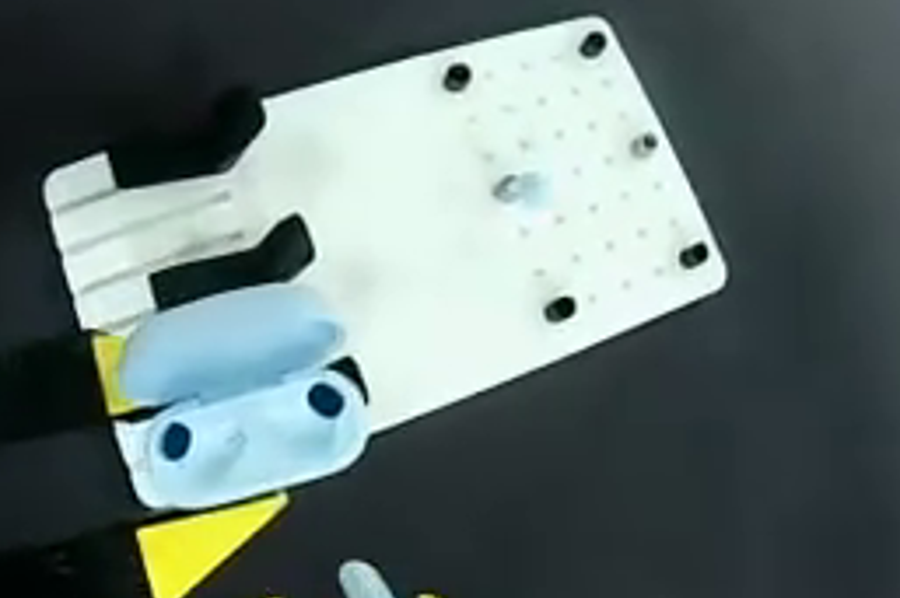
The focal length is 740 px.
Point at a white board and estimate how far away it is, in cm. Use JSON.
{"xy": [439, 274], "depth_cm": 32.5}
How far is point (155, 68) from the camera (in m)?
0.330
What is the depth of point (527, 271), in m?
0.330
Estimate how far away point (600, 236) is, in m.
0.338
